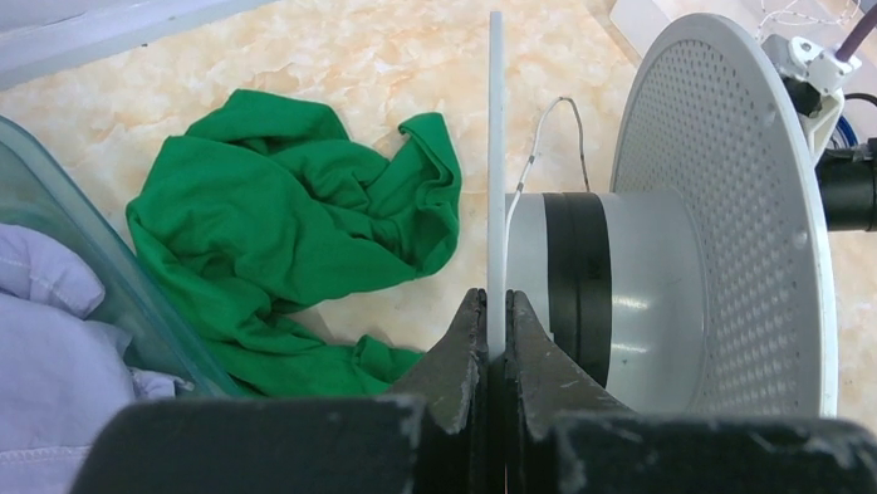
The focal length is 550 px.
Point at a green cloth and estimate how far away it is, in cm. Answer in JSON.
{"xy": [280, 221], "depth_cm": 37.5}
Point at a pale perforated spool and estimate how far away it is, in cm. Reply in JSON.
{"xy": [710, 132], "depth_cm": 14.9}
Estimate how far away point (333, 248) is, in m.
0.384
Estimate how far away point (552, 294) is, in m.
0.157
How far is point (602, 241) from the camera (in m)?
0.161
